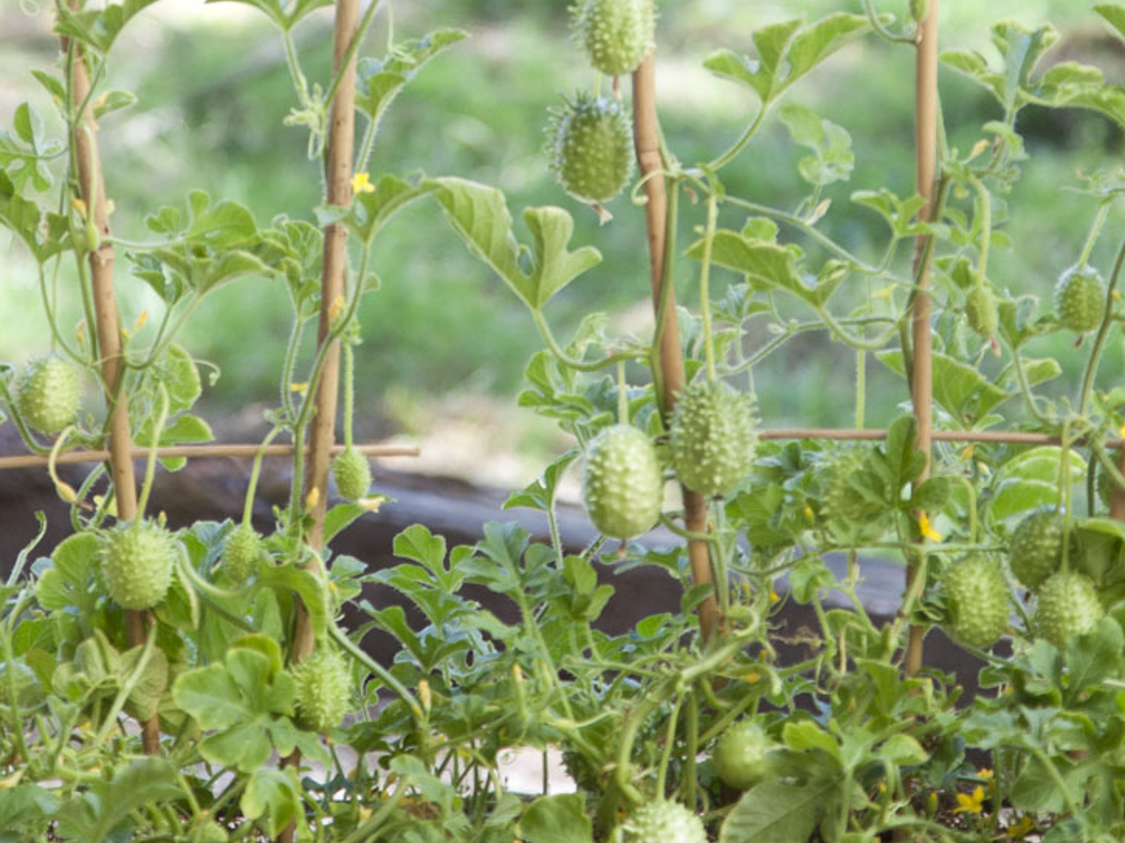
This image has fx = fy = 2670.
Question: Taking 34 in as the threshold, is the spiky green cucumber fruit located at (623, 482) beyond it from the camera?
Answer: yes

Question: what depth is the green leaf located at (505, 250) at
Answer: 43.8 in

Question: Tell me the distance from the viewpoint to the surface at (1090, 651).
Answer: 44.2 in

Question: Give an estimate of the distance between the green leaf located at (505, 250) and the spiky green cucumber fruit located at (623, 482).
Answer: 4.4 in

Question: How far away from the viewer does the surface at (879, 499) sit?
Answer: 45.3 in

